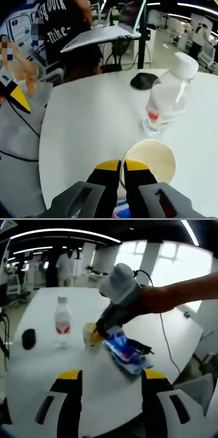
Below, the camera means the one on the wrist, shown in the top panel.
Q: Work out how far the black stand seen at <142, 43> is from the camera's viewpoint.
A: 35.9 cm.
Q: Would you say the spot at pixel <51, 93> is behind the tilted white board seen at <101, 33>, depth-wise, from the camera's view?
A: Yep.
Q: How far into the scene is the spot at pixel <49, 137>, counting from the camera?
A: 22.9 cm.
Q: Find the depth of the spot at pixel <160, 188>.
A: 4.0 cm.
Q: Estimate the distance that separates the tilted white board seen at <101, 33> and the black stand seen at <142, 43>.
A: 20.0 cm.
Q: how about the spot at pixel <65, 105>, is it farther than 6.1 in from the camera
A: Yep.
